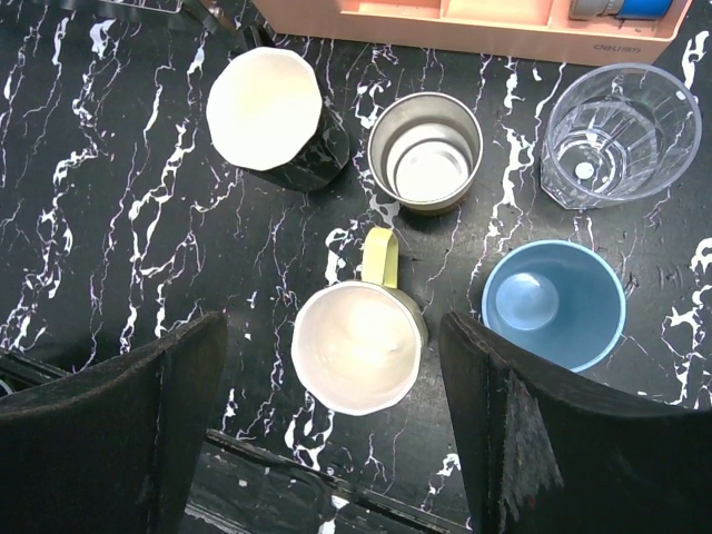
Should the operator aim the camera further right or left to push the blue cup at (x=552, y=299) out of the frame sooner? Left
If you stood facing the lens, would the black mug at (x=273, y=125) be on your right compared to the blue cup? Yes
